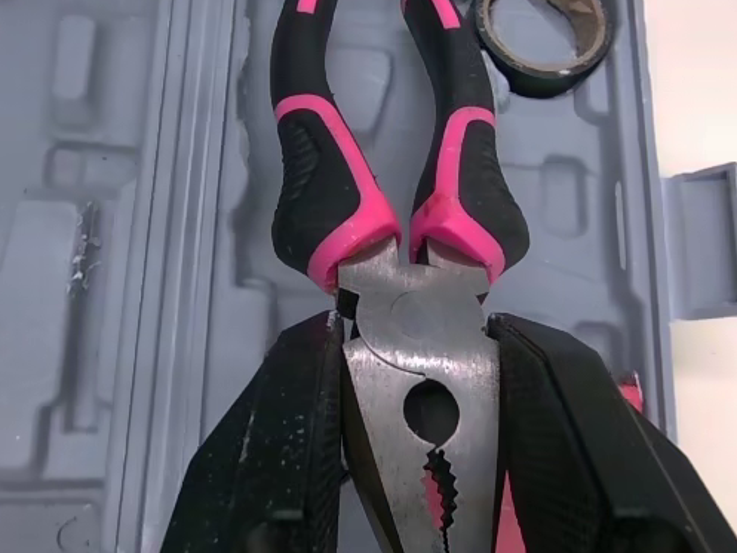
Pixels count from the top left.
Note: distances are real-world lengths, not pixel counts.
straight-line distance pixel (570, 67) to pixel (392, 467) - 13.1 cm
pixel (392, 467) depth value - 8.2 cm
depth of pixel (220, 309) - 13.6 cm
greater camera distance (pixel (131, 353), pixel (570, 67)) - pixel (570, 67)
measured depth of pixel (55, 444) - 13.1 cm
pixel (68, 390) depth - 13.3 cm
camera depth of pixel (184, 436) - 12.8 cm
